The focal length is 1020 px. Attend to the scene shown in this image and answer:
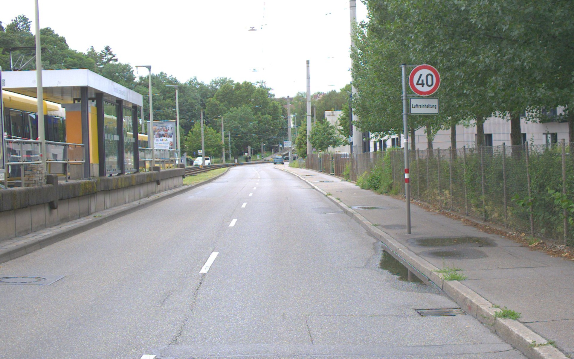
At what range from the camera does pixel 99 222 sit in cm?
2306

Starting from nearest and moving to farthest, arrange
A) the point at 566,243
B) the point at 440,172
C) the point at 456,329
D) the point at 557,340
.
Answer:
the point at 557,340, the point at 456,329, the point at 566,243, the point at 440,172

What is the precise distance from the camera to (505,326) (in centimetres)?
912

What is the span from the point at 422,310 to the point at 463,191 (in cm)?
1419

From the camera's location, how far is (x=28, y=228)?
61.5 feet

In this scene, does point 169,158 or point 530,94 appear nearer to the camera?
point 530,94

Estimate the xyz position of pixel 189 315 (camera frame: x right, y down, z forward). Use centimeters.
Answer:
(-100, 145, 1072)

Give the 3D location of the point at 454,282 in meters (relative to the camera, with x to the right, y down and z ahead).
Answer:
(2.02, 1.26, 12.20)

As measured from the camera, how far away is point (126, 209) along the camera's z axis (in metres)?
28.2

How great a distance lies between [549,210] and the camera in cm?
1683

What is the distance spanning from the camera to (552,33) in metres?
15.3

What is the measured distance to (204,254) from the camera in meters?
17.0

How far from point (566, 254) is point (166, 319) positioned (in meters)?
7.03

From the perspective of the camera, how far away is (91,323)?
10205 millimetres

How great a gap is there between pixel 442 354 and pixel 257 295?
3.97 metres

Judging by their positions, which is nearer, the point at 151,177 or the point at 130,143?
the point at 130,143

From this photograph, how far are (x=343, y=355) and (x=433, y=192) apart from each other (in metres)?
22.3

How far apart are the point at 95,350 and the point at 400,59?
20970 mm

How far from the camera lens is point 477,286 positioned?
1188 centimetres

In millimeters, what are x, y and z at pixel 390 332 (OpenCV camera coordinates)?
(997, 1465, 9667)

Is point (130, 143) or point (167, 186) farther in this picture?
point (167, 186)

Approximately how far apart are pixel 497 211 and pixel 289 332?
1186 cm

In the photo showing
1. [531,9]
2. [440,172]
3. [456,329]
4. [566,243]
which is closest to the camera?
[456,329]
